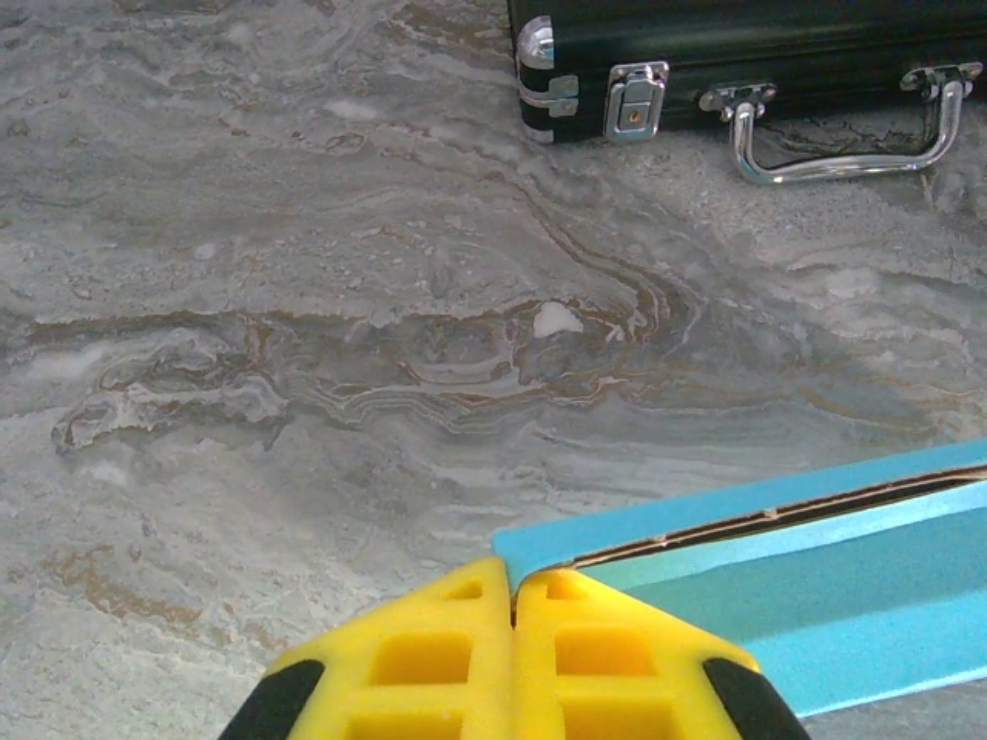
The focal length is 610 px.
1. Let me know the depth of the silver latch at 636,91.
Roughly 27.2 centimeters.
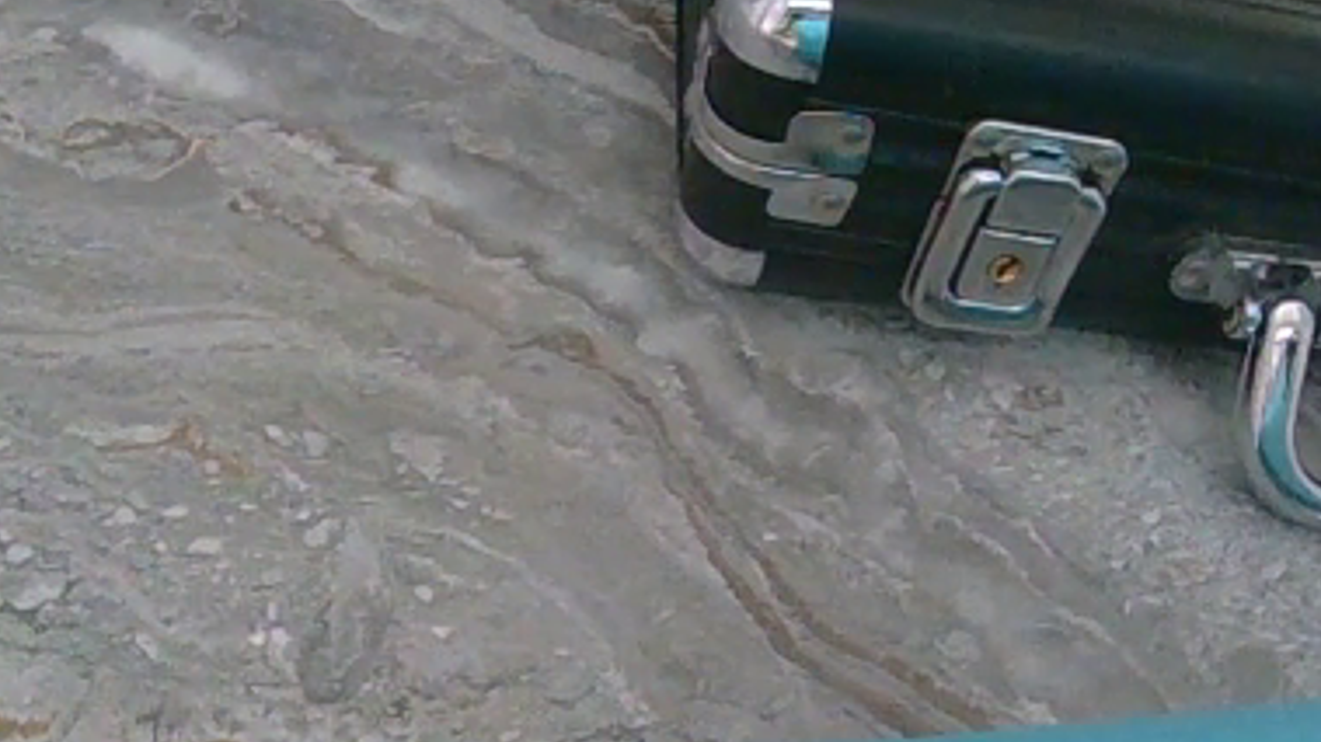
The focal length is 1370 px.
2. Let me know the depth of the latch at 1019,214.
Roughly 21.7 centimeters.
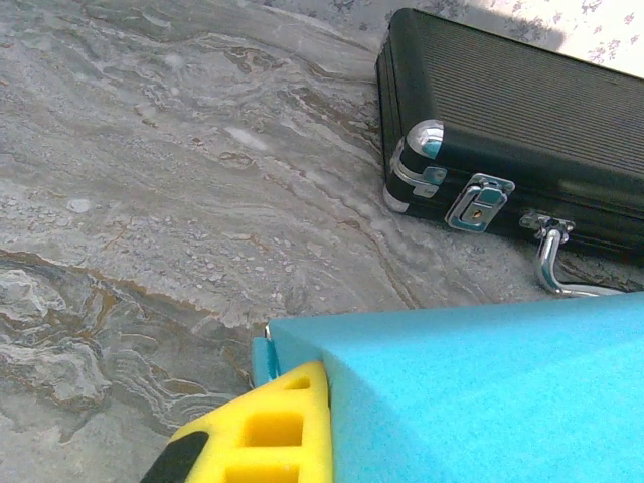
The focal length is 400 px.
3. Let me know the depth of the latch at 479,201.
Roughly 22.9 centimeters.
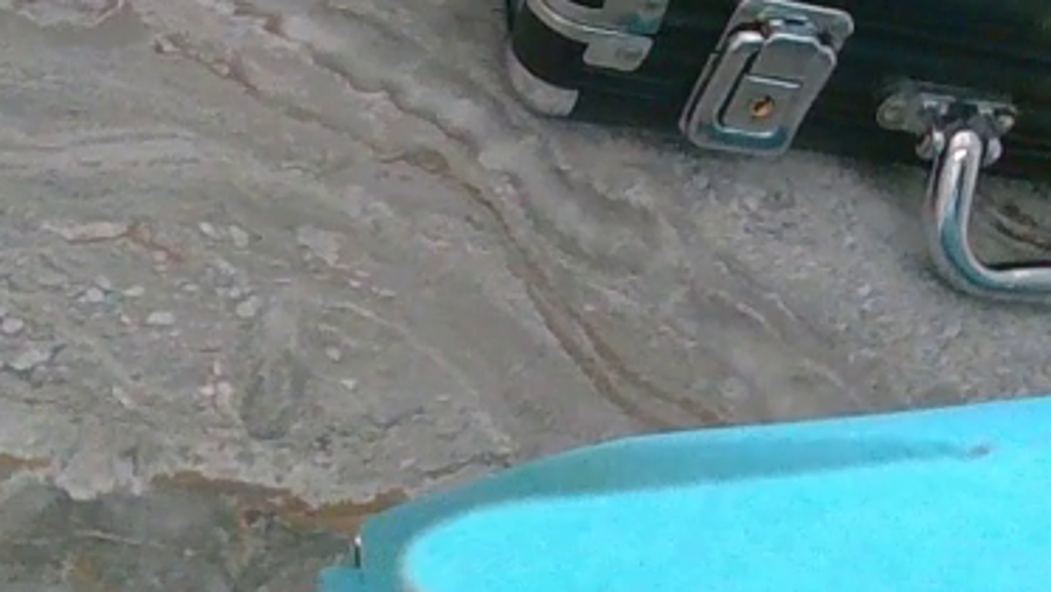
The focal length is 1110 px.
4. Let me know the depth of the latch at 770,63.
Roughly 23.5 centimeters.
